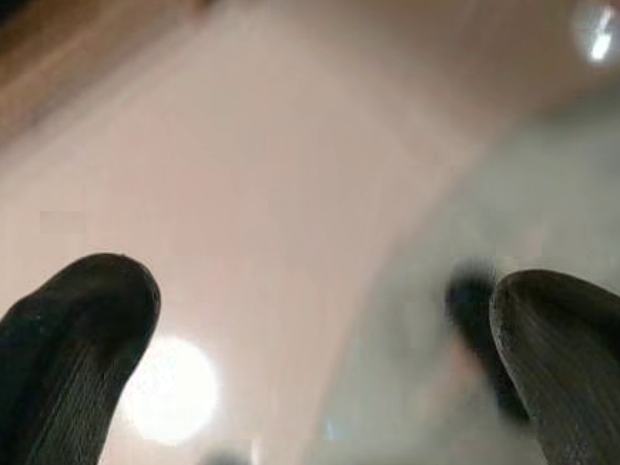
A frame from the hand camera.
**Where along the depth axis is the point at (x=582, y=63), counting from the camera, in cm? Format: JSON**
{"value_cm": 90.2}

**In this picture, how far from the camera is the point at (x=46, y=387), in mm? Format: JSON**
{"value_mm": 62}

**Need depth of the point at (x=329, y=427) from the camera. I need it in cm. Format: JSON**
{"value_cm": 67.9}

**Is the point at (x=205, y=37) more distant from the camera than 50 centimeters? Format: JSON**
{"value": true}

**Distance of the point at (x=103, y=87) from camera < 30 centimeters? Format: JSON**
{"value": false}

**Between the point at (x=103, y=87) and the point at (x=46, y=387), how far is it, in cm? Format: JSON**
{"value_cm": 86.2}

